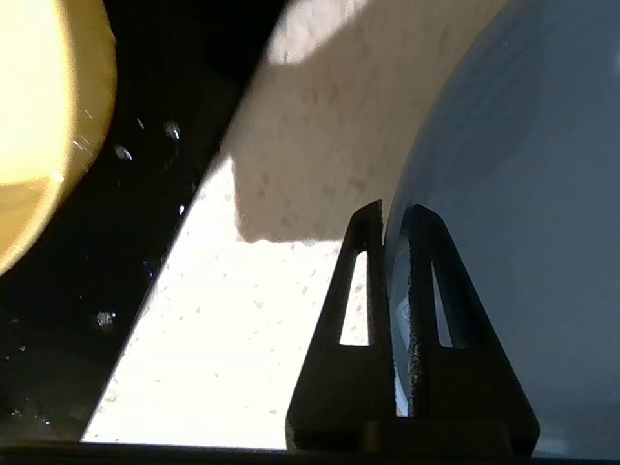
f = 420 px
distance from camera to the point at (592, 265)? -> 166 millimetres
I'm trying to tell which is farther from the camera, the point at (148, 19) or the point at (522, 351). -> The point at (522, 351)
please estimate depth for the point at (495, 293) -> 164 millimetres
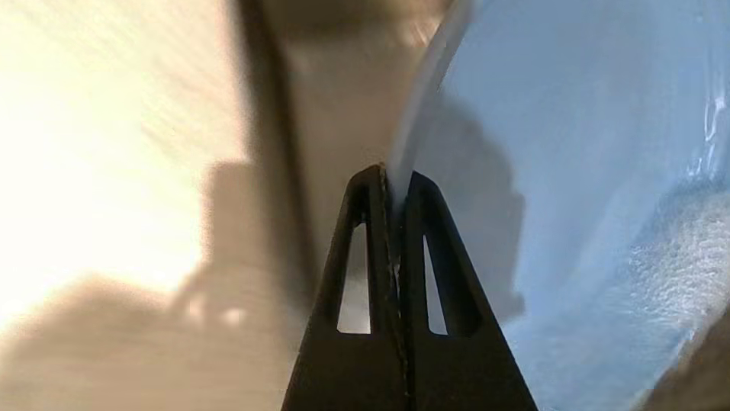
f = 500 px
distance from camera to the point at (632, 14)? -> 161 millimetres
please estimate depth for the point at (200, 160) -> 180 millimetres
